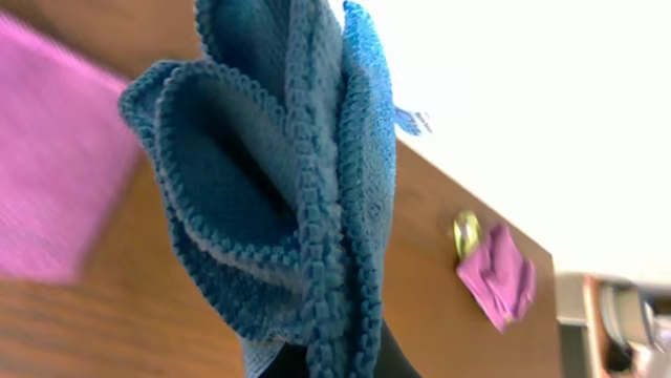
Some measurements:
* **measured depth of point [555, 248]:** 0.949 meters
* **point [116, 251] distance from lens:** 0.246 meters
* **point-to-point distance point [581, 271]–point [7, 213]:** 1.362 meters
